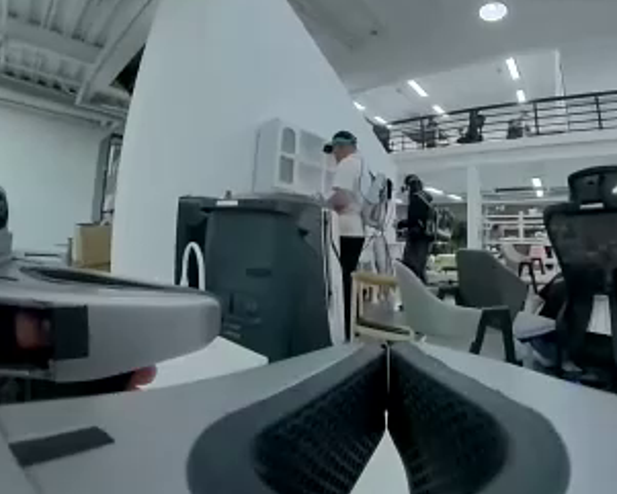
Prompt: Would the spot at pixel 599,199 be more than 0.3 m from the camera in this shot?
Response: Yes.

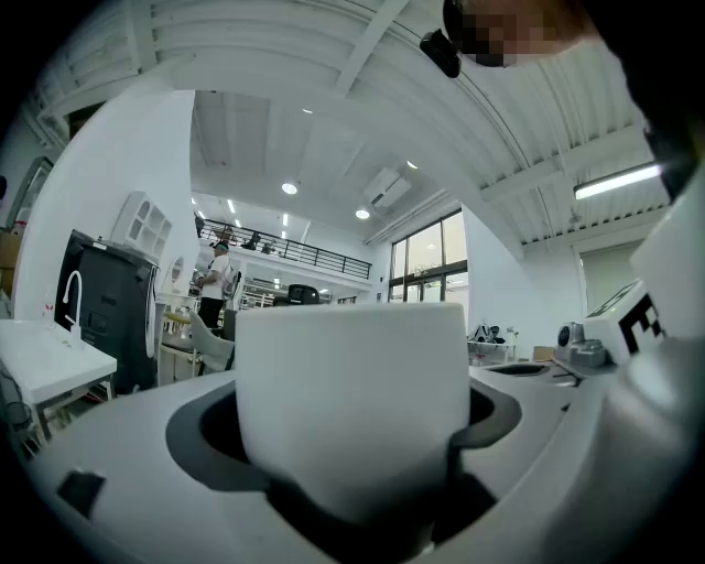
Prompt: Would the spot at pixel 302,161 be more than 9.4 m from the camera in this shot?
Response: No.

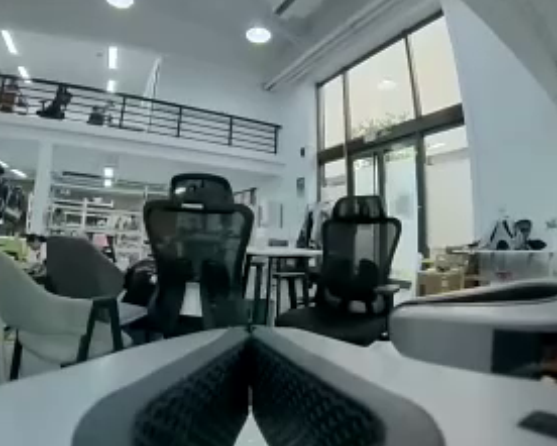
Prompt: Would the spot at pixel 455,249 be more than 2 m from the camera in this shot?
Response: Yes.

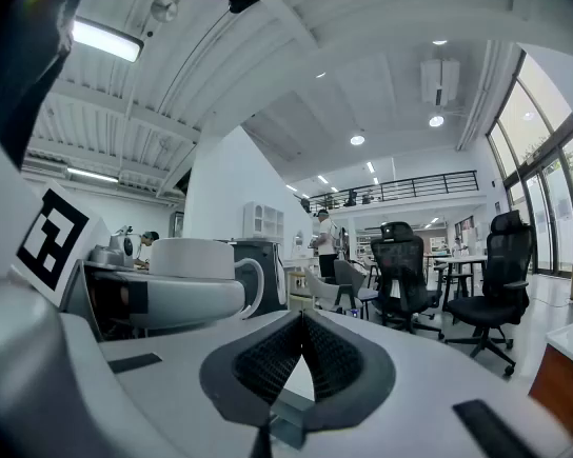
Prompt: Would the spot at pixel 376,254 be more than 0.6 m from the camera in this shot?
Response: Yes.

